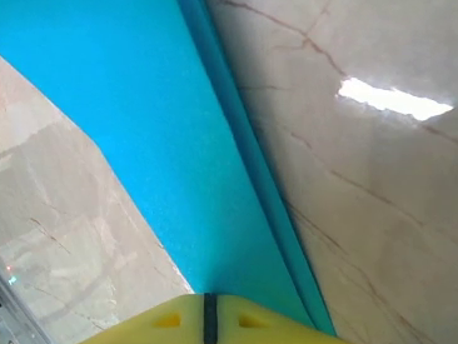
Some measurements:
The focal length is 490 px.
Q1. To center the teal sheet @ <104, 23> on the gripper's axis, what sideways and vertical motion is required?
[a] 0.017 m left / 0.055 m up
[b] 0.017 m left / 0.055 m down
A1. a

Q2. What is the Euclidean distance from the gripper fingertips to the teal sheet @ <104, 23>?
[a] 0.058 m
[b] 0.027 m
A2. a

